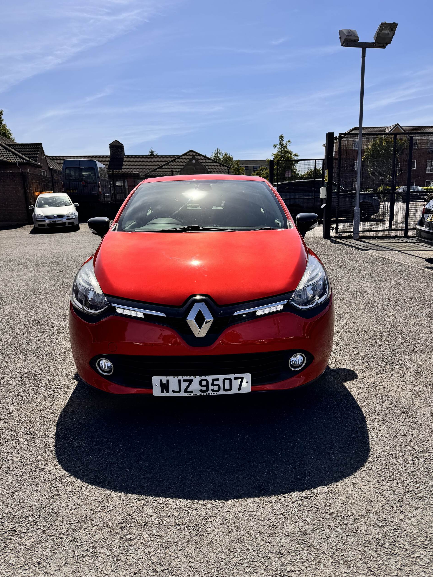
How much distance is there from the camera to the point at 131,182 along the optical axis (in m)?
52.7

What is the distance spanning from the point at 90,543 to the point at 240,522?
0.63m

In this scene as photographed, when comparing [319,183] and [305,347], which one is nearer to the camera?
[305,347]

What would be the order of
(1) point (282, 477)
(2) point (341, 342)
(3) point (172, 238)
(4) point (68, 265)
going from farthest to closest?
(4) point (68, 265)
(2) point (341, 342)
(3) point (172, 238)
(1) point (282, 477)

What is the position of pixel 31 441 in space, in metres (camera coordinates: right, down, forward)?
(-1.10, 0.91, 2.72)

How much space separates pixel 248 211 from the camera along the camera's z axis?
13.1 feet

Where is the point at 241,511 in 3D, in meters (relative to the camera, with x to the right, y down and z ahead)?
(0.11, 1.01, 2.07)

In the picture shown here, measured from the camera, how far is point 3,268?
9506mm

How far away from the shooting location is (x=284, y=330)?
265 centimetres

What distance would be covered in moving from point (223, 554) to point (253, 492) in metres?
0.42

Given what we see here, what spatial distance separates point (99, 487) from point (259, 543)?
86 cm

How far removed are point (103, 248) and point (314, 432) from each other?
1.93m

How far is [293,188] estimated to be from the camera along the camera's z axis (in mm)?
19195

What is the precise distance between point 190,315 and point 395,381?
1.84 metres

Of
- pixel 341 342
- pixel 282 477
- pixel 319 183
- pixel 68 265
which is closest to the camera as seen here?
pixel 282 477

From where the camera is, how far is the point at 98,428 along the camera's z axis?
2864mm

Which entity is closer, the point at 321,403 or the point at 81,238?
the point at 321,403

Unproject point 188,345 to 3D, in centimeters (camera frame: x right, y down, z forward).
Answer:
(-16, 32, 256)

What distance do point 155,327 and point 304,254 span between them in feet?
4.10

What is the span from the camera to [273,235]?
3.50 m

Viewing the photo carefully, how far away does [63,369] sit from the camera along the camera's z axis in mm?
3850

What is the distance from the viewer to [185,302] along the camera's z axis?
2629 millimetres

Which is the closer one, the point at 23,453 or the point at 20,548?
the point at 20,548
